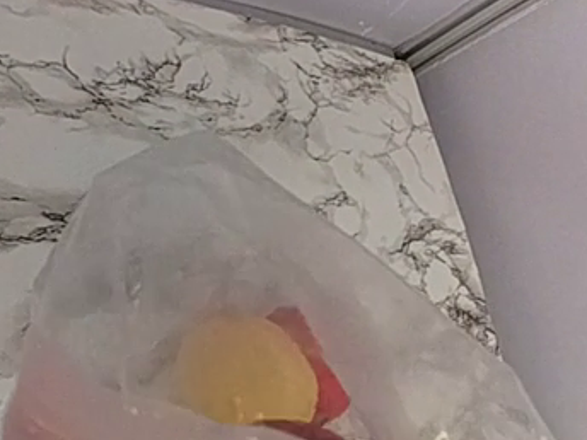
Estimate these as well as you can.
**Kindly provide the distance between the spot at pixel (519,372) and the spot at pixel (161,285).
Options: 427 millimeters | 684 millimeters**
427 millimeters

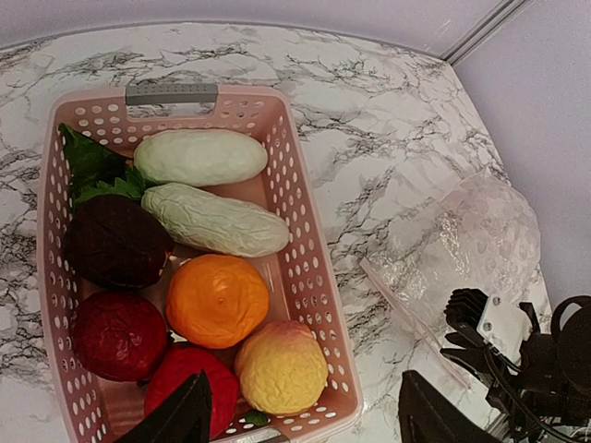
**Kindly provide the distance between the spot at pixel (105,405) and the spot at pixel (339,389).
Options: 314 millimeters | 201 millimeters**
201 millimeters

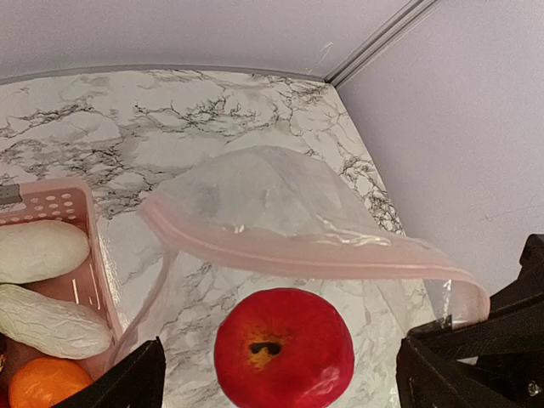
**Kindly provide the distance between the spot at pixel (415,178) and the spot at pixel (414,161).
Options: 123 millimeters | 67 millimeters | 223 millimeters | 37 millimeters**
37 millimeters

